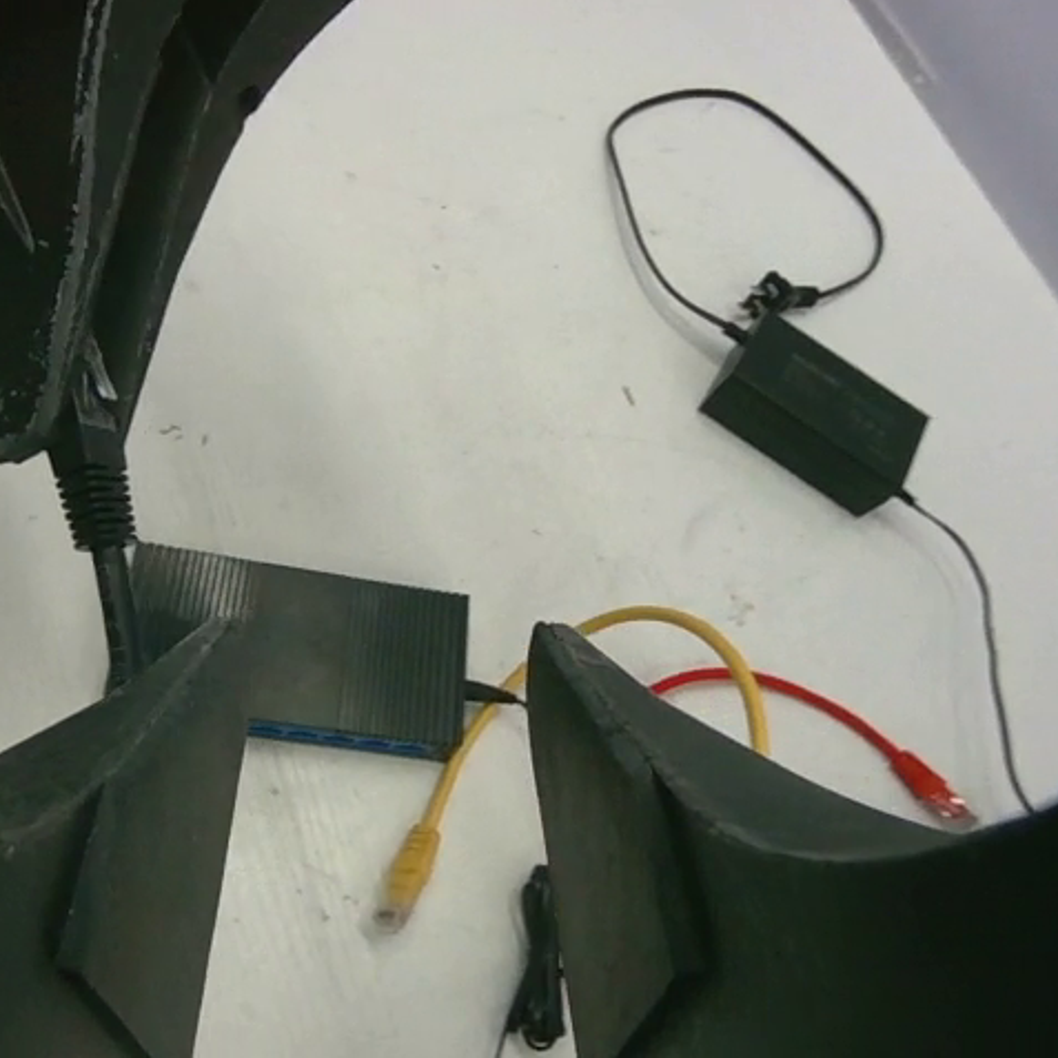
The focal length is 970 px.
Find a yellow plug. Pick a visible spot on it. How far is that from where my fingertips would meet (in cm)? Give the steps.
Where the fingertips would meet: pixel (385, 642), depth: about 14.9 cm
Yellow plug: pixel (415, 859), depth: about 36.8 cm
Ahead = object depth - fingertip depth = 36.8 - 14.9 = 21.9 cm
Right of the fingertips: about 0.7 cm
Down from the fingertips: about 11.0 cm
Total distance = sqrt(ahead^2 + right^2 + down^2) = sqrt(21.9^2 + 0.7^2 + 11.0^2) = 24.5 cm
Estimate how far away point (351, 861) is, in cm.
37.5
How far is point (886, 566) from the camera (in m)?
0.503
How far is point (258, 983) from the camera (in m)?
0.349
